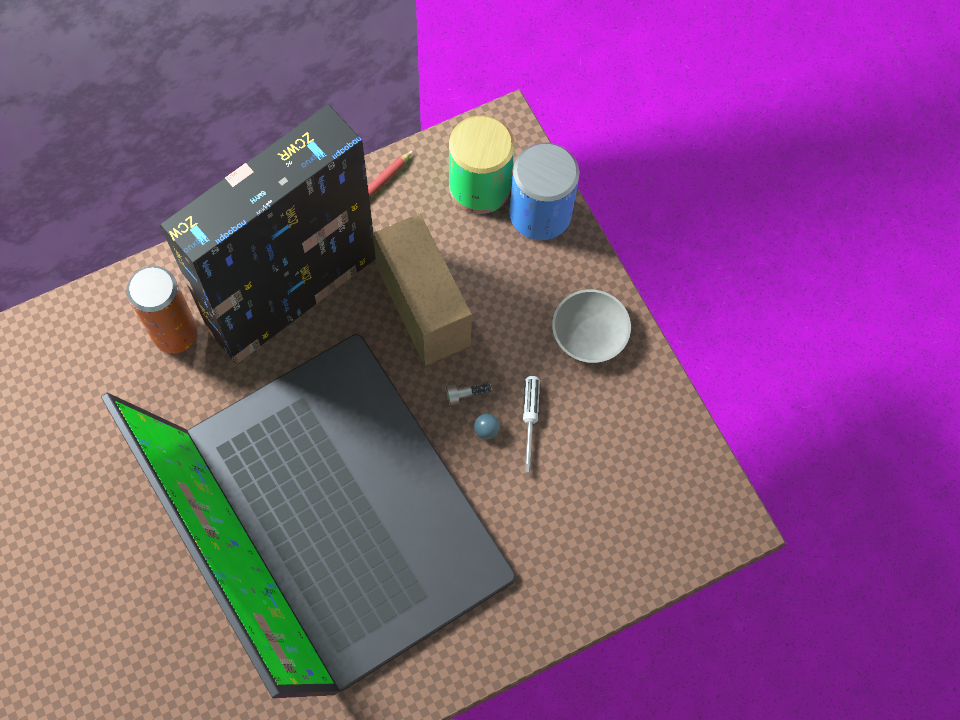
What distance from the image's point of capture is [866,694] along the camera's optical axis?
2.268 metres

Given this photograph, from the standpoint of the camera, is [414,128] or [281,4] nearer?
[281,4]

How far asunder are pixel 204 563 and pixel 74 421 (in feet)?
1.151

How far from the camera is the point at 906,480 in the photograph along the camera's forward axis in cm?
239.7

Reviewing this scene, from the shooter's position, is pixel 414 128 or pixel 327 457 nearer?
pixel 327 457

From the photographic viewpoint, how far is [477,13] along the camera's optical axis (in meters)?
2.710

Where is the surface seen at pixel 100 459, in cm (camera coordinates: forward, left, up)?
(150.4, 42.0, -11.0)

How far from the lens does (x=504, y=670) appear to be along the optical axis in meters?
1.435

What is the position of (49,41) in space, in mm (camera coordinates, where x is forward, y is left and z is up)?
(1705, 540, 399)

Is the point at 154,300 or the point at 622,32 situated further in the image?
the point at 622,32

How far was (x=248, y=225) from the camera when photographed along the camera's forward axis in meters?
1.302

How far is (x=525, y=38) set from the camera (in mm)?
2692

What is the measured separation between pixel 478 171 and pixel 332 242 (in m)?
0.184

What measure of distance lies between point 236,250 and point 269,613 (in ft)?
1.180

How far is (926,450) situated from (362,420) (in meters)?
1.296

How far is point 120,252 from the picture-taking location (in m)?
2.249

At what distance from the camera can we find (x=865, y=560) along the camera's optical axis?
7.697ft
